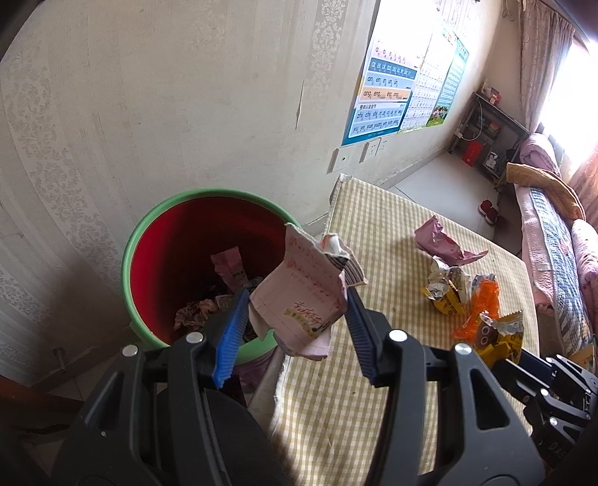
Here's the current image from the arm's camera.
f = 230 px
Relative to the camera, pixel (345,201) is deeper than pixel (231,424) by 24.8 cm.
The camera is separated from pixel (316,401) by 19.3 cm.
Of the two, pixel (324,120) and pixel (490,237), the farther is pixel (490,237).
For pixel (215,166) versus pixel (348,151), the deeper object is pixel (348,151).
